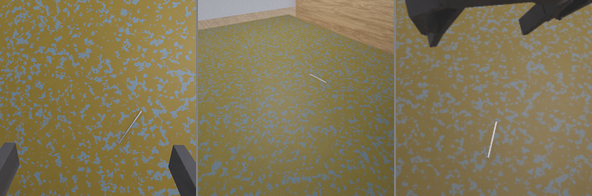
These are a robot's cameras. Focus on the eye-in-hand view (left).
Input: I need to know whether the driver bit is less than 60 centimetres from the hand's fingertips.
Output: yes
